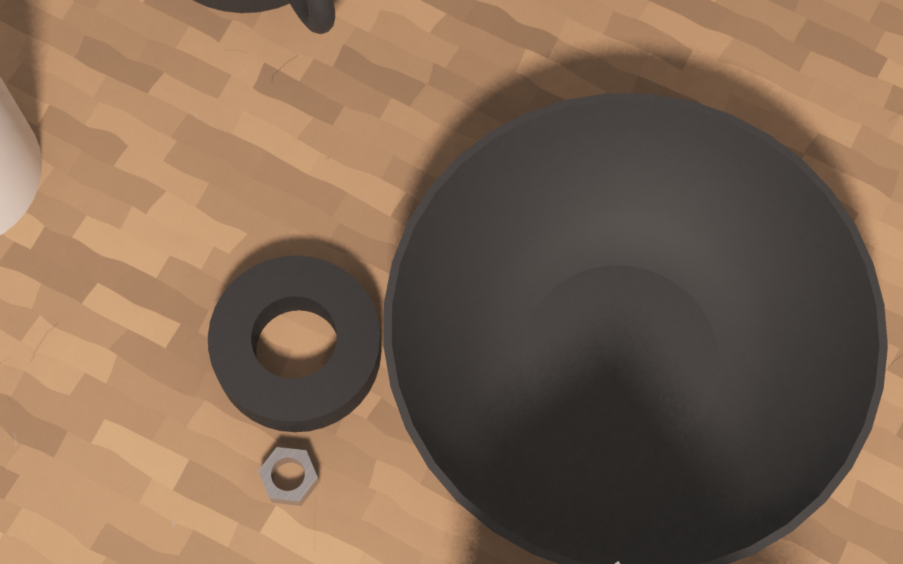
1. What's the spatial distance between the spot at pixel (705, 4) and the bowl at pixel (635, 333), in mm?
146 mm
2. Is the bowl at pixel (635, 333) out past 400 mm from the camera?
yes
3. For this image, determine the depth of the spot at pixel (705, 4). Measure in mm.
683 mm
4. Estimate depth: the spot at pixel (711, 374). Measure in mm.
631 mm
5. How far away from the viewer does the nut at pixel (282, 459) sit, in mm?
615 mm
